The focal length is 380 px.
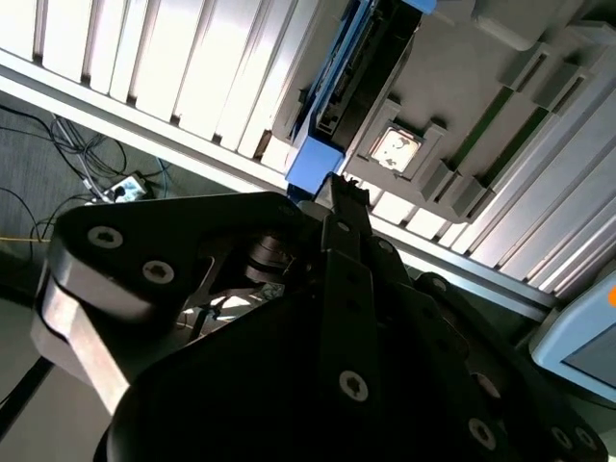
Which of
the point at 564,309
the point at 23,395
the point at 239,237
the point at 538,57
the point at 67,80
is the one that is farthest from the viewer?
the point at 23,395

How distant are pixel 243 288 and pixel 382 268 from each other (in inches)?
1.74

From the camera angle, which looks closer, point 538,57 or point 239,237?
point 239,237

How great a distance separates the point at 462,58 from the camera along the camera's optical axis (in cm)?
29.5

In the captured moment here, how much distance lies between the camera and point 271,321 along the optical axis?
8.2 centimetres

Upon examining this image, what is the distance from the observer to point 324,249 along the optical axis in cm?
10.6

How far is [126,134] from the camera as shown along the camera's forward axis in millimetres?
342

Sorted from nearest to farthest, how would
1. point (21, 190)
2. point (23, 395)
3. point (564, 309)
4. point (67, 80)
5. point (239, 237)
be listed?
1. point (239, 237)
2. point (67, 80)
3. point (564, 309)
4. point (23, 395)
5. point (21, 190)

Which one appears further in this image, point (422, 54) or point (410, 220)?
point (410, 220)

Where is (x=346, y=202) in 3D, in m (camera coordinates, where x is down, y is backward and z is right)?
(-0.010, -0.148, 0.015)

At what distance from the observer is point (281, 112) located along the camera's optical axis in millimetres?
323

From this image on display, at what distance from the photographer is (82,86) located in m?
0.32

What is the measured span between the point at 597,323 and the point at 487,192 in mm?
206

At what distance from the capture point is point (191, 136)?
34.2 centimetres

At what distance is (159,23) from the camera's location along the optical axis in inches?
11.65

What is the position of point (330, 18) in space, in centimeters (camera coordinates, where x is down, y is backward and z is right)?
(-15.9, -28.6, 1.8)

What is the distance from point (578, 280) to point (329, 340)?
0.45 metres

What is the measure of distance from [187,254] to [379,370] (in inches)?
1.82

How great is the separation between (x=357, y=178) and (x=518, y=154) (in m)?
0.14

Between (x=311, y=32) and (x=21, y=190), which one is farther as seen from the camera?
(x=21, y=190)

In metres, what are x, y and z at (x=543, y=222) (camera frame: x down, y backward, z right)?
(-0.006, -0.375, 0.235)

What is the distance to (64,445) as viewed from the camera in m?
1.30

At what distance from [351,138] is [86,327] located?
0.461 feet
